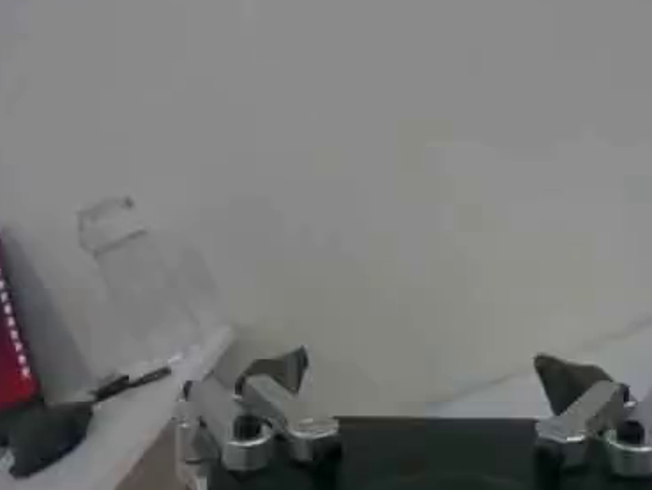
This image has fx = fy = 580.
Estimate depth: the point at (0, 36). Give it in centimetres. 75.9 centimetres
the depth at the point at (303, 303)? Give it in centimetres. 76.8 centimetres
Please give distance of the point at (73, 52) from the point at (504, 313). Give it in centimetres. 62.5 centimetres
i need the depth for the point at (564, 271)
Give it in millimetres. 689 millimetres
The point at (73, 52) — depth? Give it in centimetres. 74.5 centimetres
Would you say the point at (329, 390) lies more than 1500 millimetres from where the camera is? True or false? false
